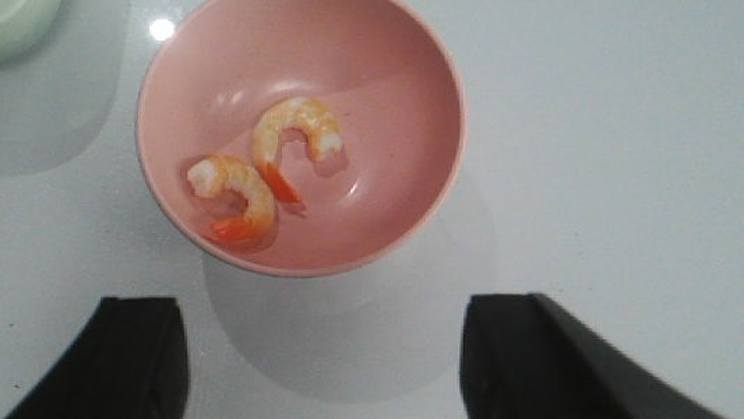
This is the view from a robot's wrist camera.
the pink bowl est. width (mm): 136
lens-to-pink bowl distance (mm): 326
